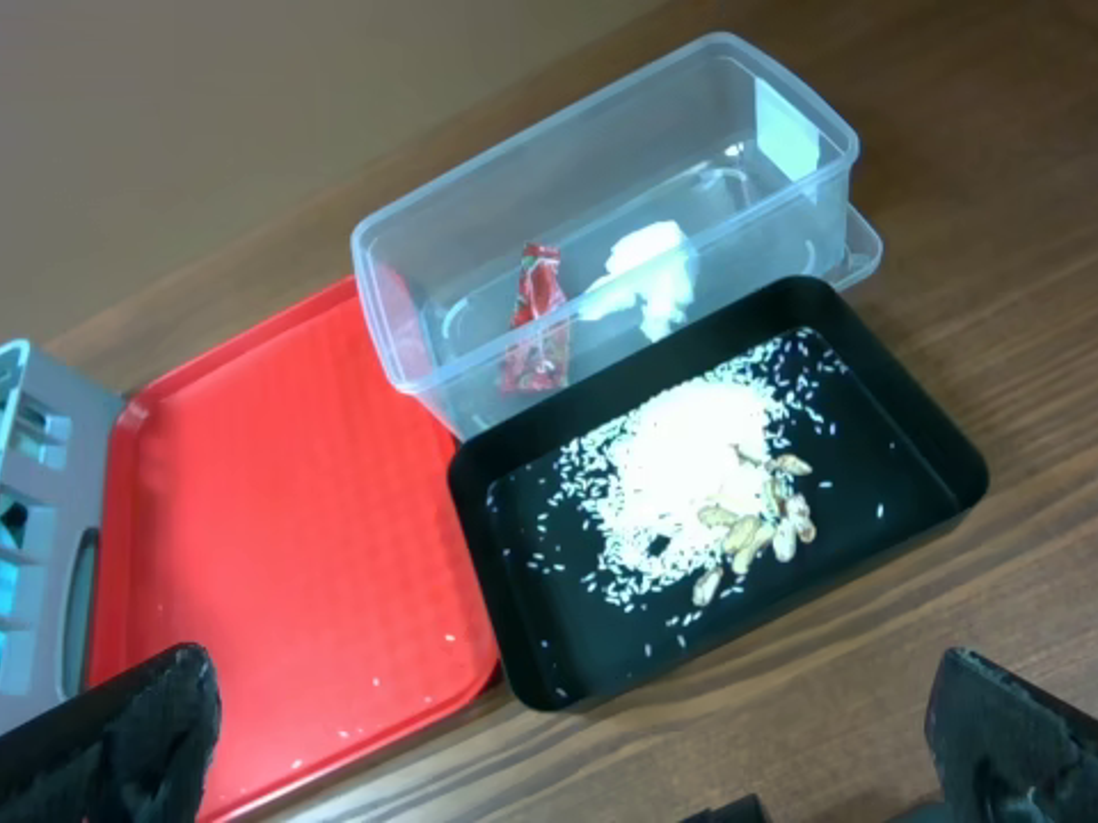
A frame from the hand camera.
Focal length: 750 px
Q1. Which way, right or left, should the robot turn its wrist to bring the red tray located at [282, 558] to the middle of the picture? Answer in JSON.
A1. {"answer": "left"}

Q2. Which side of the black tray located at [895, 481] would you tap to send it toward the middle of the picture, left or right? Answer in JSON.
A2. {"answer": "right"}

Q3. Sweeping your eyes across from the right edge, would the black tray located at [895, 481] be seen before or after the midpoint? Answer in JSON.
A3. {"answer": "before"}

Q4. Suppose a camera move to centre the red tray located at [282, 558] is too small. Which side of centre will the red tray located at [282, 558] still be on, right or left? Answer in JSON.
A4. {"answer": "left"}

